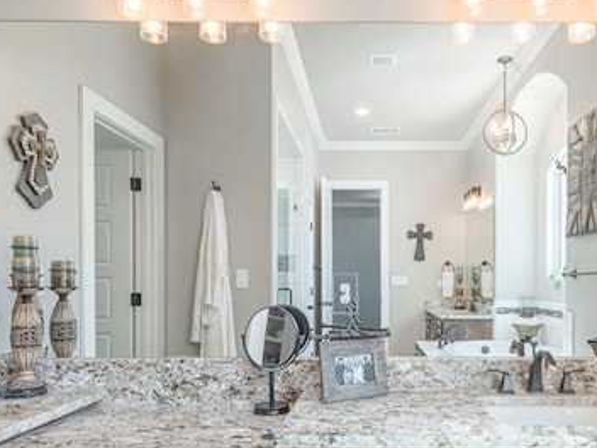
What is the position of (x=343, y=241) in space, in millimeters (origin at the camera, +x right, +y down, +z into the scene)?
(198, 79, 2210)

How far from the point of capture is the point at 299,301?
1.97 metres

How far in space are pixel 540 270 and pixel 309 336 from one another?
1043 mm

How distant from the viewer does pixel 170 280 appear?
2.05m

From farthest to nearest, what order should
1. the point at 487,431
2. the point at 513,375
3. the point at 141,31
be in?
1. the point at 141,31
2. the point at 513,375
3. the point at 487,431

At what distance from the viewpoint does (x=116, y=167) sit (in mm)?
2138

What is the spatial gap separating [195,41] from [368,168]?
823mm

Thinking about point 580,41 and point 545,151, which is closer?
point 580,41

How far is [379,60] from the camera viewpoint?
2057 millimetres

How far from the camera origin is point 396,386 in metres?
1.75

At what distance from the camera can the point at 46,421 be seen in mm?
1607

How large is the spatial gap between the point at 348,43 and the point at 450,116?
565 millimetres

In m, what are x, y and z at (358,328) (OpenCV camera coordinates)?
(0.23, 0.40, 1.93)

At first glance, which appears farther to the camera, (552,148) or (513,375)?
(552,148)

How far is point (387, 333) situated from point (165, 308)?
838 millimetres

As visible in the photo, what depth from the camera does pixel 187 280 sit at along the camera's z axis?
203 cm

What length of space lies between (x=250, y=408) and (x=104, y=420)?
0.44m

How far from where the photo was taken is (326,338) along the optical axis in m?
1.69

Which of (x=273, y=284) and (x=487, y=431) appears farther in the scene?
(x=273, y=284)

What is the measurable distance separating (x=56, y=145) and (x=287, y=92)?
2.85 ft

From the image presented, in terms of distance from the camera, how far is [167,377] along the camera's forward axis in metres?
1.91

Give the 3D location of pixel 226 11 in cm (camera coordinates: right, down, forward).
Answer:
(-24, -74, 197)

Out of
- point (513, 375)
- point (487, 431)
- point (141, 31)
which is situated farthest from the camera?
point (141, 31)
